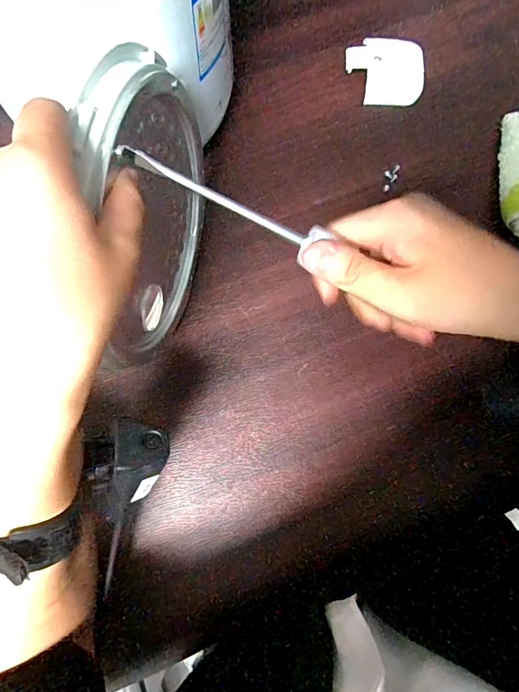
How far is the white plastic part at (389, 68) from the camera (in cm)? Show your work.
Edge pixels: (344, 69), (424, 69)
Real span ≈ 8.2 cm
Apparent span = 424 - 344 = 80 px
Focal length ≈ 420 px
Distance from the camera = focal length · real span / apparent span = 420 · 8.2 / 80 = 43.0 cm
